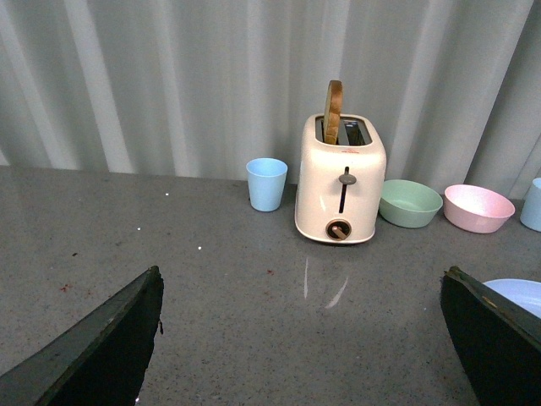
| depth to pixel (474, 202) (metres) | 0.68 |
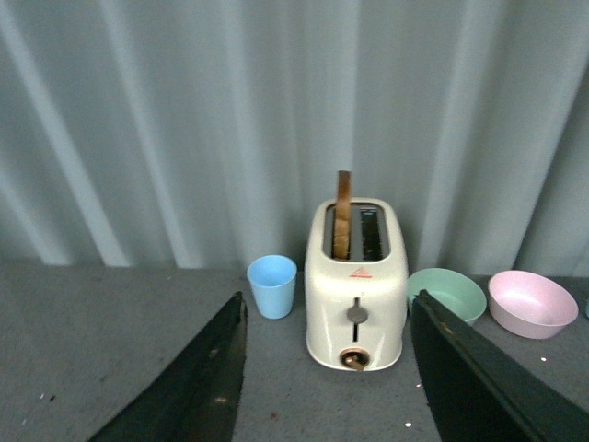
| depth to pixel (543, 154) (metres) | 0.50 |
